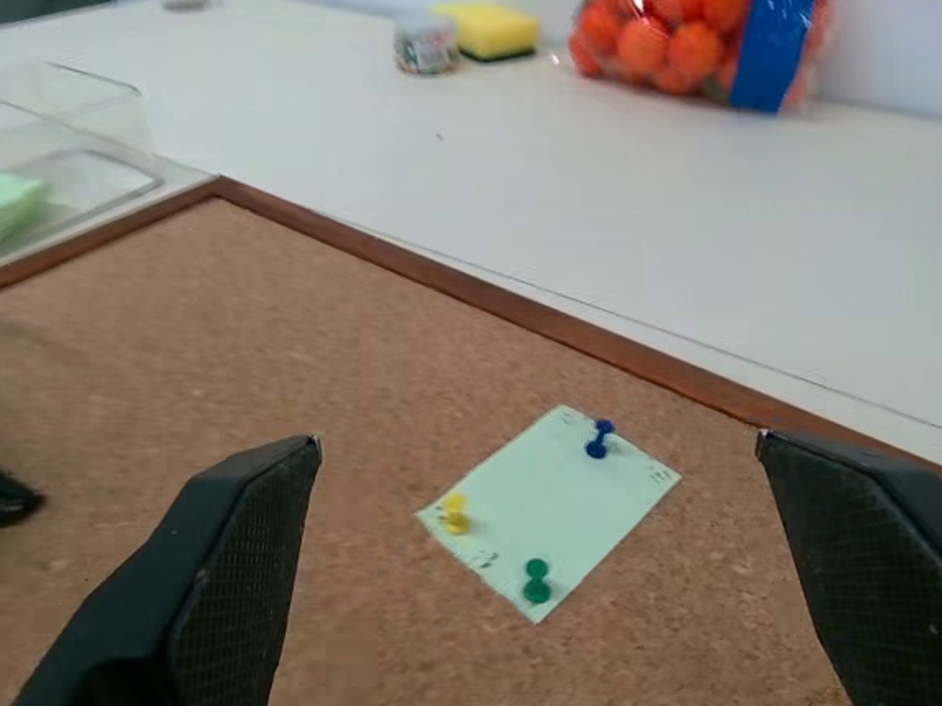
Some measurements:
Which side of the yellow pin @ (454, 515), left or right, should a spoon go if it must sit between the yellow pin @ (454, 515) and the blue pin @ (598, 439) in the picture? Answer: right
Seen from the camera, does reaching the blue pin @ (598, 439) from its left put the hand between the yellow pin @ (454, 515) and the blue pin @ (598, 439)? Answer: yes
